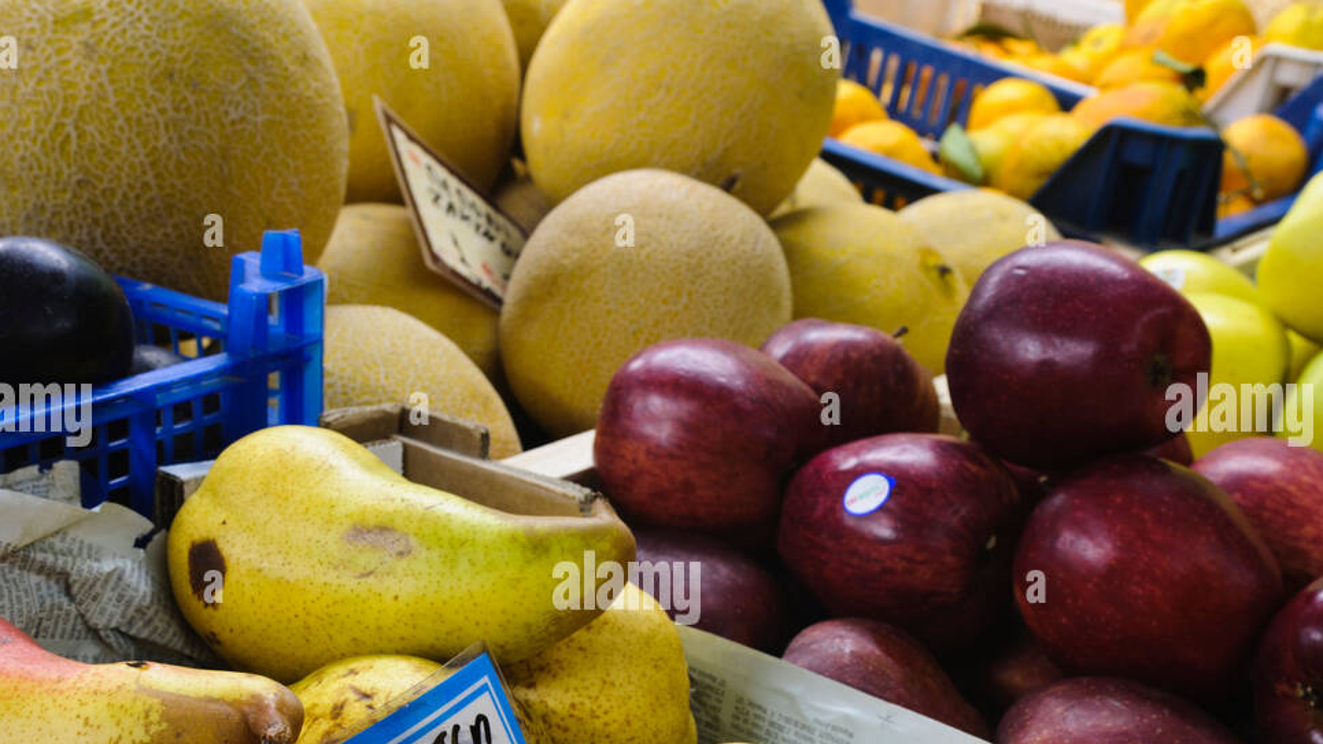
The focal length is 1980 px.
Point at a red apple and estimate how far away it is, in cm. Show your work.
Pixel: (1144, 576)
Edges: (1023, 533), (1261, 622)
Apparent size = sqrt((1261 - 1023)^2 + (622 - 533)^2) = 254 px
True size ≈ 7.4 cm
Depth = focal length * true size / apparent size = 1980 * 7.4 / 254 = 57.7 cm
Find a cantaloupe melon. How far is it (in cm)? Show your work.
Pixel: (634, 285)
Edges: (506, 356), (762, 221)
Apparent size = sqrt((762 - 506)^2 + (356 - 221)^2) = 289 px
True size ≈ 11.4 cm
Depth = focal length * true size / apparent size = 1980 * 11.4 / 289 = 78.1 cm
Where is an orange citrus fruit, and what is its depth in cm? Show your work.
Pixel: (1141, 106)
Edges: (1072, 108), (1201, 106)
Apparent size = sqrt((1201 - 1072)^2 + (108 - 106)^2) = 129 px
True size ≈ 7.0 cm
Depth = focal length * true size / apparent size = 1980 * 7.0 / 129 = 107.4 cm
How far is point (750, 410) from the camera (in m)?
0.628
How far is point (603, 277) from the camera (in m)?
0.769
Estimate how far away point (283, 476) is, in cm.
51.6
